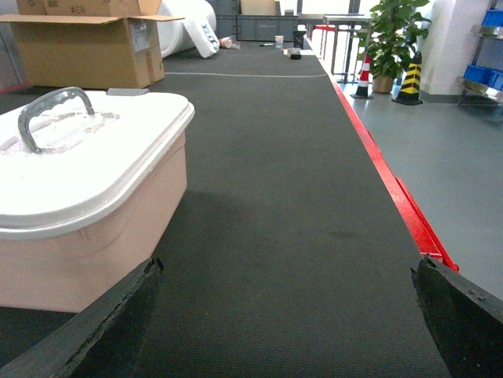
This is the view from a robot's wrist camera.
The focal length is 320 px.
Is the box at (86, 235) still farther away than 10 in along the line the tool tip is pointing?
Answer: No.
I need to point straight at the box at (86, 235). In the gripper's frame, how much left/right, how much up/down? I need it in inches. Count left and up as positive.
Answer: (+6, -4)
